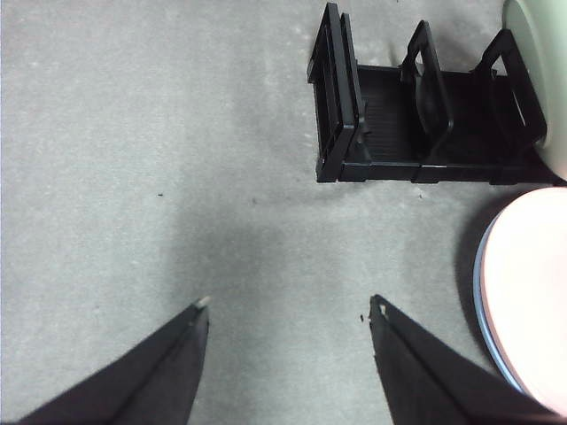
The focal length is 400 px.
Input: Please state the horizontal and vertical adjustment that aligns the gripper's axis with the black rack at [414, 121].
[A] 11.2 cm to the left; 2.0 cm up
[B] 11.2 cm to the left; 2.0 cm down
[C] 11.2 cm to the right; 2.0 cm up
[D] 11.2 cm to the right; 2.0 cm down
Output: [C] 11.2 cm to the right; 2.0 cm up
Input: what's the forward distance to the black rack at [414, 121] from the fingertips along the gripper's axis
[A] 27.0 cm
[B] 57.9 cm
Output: [A] 27.0 cm
